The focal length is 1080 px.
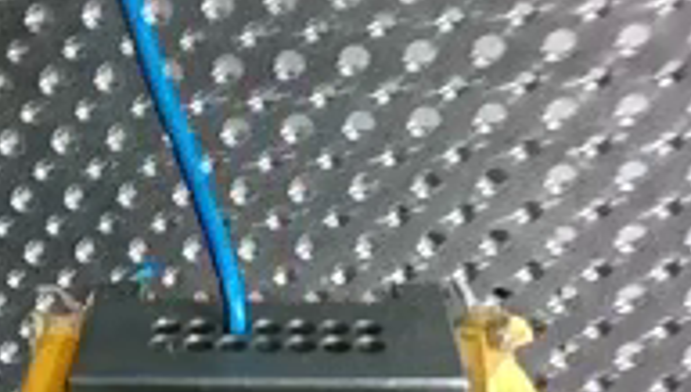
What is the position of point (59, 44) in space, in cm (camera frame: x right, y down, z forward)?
(-9.2, -4.8, 34.9)

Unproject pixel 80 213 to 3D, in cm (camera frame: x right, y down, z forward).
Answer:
(-9.0, 0.6, 36.6)

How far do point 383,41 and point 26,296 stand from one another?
15.8cm

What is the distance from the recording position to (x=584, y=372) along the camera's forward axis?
352 millimetres

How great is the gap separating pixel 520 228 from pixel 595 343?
0.045m

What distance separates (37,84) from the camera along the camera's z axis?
355mm

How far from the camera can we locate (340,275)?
0.359 m

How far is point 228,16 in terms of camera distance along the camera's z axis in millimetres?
337

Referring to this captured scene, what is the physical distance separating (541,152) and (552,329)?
0.191ft

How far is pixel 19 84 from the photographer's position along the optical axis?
356 millimetres

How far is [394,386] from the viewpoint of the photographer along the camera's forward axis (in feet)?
0.376

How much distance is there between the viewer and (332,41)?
0.333 m

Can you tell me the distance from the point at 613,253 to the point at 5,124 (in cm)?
20.2

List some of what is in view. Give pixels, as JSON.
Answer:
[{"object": "grey connector", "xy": [268, 372]}, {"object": "blue cable", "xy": [160, 77]}]

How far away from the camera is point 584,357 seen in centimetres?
35.0
